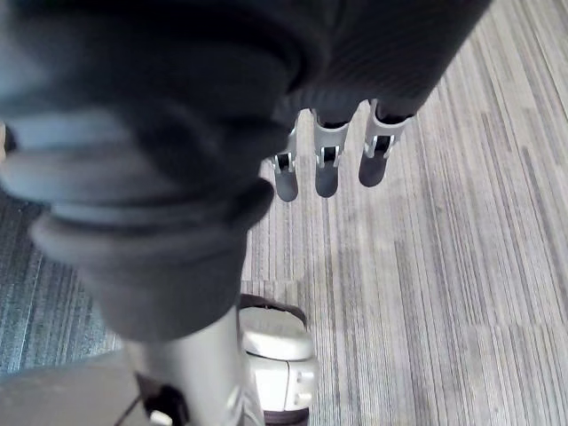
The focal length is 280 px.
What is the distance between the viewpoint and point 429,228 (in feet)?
1.70

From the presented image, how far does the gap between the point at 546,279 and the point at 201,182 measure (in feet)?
2.11

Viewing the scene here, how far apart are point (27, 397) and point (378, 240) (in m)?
0.51

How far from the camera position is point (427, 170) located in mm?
554

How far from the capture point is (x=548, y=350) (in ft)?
1.46

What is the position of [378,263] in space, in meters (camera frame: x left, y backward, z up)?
(-0.195, -0.508, -0.066)

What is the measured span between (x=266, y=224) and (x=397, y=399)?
0.36m

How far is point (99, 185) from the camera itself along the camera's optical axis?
6.0cm

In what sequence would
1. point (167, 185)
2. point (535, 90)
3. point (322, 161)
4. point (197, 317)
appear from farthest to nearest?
point (535, 90) → point (322, 161) → point (197, 317) → point (167, 185)

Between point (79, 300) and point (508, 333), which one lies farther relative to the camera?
point (79, 300)

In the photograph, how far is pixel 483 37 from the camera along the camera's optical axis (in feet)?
2.11

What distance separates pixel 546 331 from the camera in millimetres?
452

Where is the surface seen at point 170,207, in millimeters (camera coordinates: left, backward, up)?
(23, -66, 5)

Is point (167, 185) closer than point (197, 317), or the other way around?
point (167, 185)

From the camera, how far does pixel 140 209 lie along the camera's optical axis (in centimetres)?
6.5

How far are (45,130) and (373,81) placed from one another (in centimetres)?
8.0

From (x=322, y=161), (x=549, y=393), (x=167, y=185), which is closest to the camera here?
(x=167, y=185)

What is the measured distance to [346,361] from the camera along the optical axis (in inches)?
18.30

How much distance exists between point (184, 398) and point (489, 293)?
54.8 centimetres

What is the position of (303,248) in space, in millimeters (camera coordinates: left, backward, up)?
(-63, -526, -41)

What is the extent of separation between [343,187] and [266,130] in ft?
1.68

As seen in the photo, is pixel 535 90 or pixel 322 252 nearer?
pixel 322 252

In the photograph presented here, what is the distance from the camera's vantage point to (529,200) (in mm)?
519
